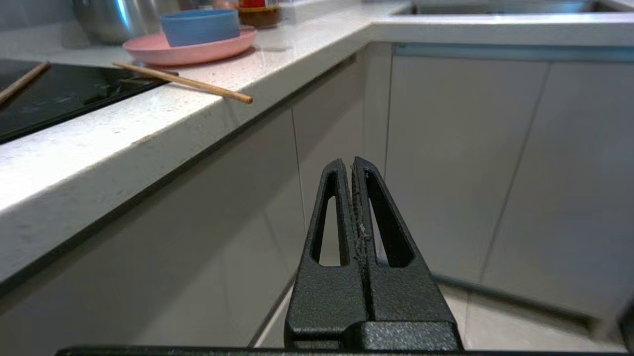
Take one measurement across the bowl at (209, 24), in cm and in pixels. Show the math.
True size: about 11.1 cm
Endpoints: (163, 31), (238, 20)
Size in pixels = sqrt((238 - 163)^2 + (31 - 20)^2) = 76 px
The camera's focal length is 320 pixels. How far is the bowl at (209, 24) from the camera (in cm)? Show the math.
Distance from the camera = focal length * true size / size in pixels = 320 * 11.1 / 76 = 46.7 cm
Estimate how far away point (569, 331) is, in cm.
94.1
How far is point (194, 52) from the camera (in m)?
0.448
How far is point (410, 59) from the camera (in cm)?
73.9
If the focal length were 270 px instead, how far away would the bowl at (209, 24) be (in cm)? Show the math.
Distance from the camera = focal length * true size / size in pixels = 270 * 11.1 / 76 = 39.4 cm
